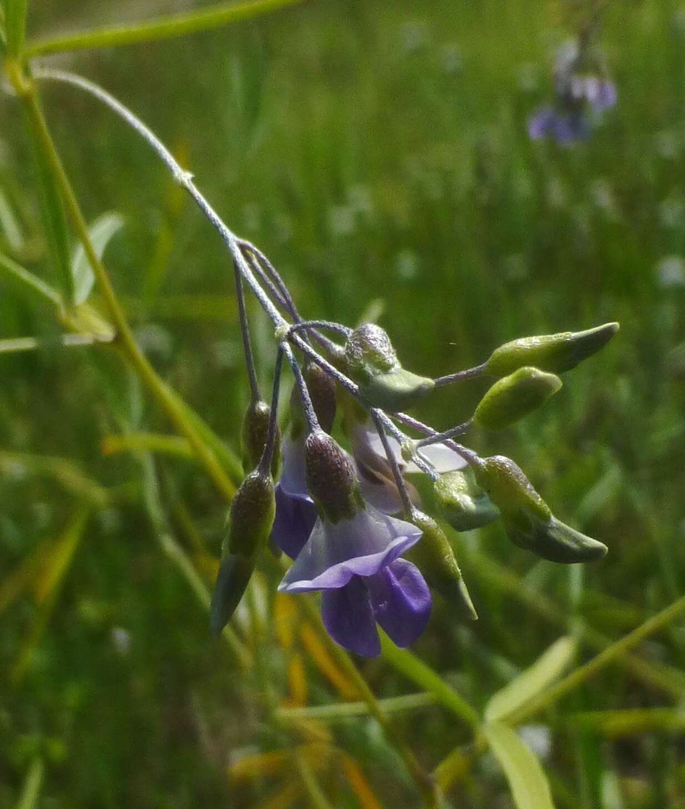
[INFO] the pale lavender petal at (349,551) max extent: 12 millimeters
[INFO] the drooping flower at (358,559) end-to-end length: 19 millimeters
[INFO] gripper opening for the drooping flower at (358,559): 13 millimeters
